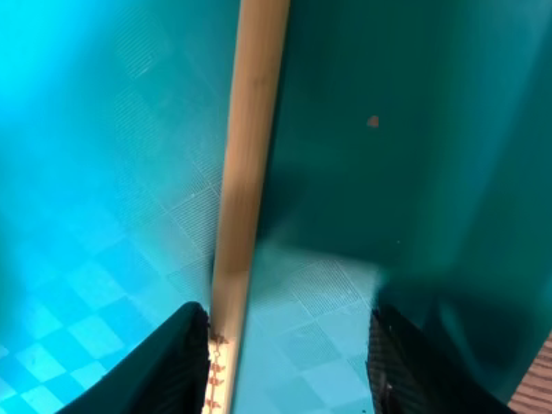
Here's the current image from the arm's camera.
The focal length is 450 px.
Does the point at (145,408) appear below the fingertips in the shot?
Yes.

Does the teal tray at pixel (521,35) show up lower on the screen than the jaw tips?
No.

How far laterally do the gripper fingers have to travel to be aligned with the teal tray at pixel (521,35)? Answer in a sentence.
To be in line with the teal tray at pixel (521,35), the fingertips should slide 35 millimeters right.

